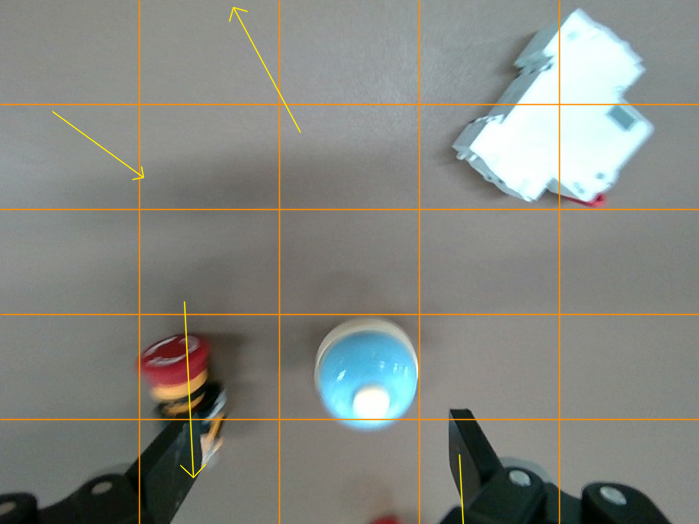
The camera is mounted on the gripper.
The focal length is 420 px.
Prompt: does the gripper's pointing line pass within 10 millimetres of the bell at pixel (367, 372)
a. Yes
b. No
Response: b.

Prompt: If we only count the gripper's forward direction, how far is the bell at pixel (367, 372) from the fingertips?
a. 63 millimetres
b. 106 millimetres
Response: a.

